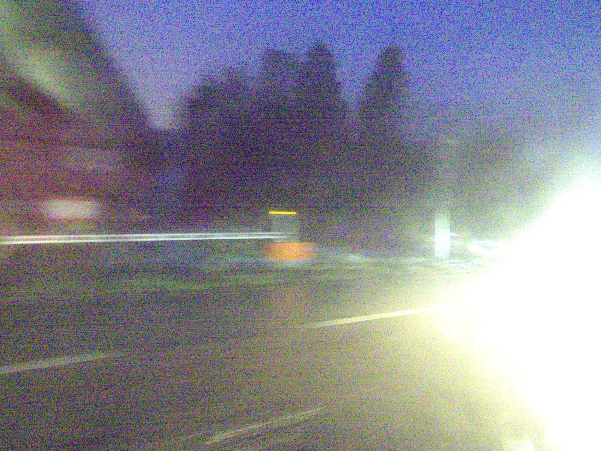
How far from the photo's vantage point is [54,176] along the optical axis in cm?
1660

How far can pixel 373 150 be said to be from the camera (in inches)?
943

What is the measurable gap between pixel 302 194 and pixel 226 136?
23.5ft

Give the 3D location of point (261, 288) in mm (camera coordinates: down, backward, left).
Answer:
(1686, -10370, 1066)

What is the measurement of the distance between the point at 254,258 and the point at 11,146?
48.6 feet

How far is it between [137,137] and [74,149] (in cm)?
502

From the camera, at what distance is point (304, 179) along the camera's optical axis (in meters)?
18.4

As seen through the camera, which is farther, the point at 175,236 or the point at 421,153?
the point at 421,153

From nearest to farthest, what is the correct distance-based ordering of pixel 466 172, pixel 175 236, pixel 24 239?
pixel 24 239, pixel 175 236, pixel 466 172

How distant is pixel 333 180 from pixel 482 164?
16.7m

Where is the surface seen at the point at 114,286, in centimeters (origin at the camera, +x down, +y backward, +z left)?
(131, -826, 414)

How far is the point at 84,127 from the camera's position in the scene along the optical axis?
753 inches

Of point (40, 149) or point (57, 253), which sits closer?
point (57, 253)

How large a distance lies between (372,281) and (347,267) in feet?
3.07

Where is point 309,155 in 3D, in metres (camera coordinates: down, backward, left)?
(-3.92, -21.66, -0.56)

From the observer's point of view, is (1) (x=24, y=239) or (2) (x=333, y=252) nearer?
(1) (x=24, y=239)

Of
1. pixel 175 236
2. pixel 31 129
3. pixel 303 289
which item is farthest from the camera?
pixel 31 129

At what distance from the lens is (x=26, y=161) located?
17.9 m

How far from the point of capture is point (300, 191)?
56.0ft

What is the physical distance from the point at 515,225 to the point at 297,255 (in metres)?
19.5

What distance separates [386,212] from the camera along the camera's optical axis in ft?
63.0

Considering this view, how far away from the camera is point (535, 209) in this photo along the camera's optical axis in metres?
27.7

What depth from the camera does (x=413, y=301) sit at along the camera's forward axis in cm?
720
